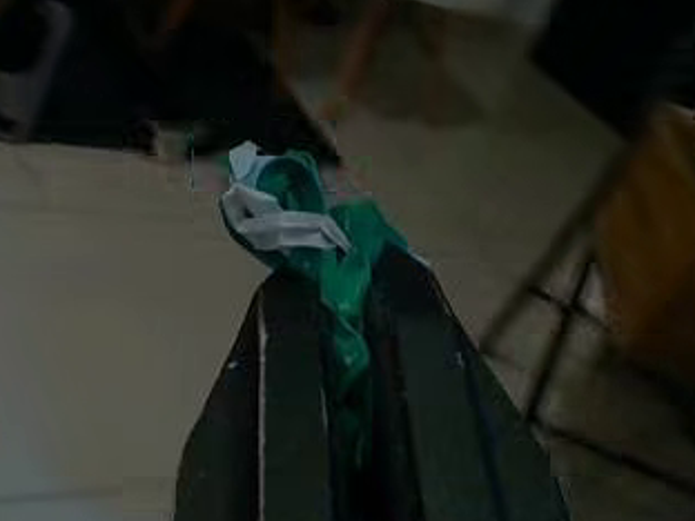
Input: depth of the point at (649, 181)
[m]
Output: 1.060
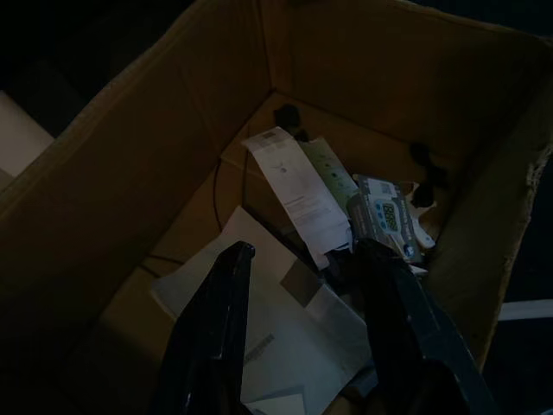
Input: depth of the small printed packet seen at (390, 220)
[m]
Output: 0.363
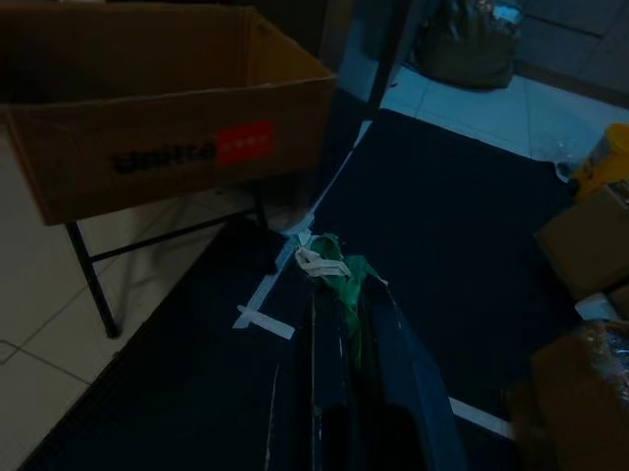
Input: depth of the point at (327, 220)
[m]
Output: 1.196
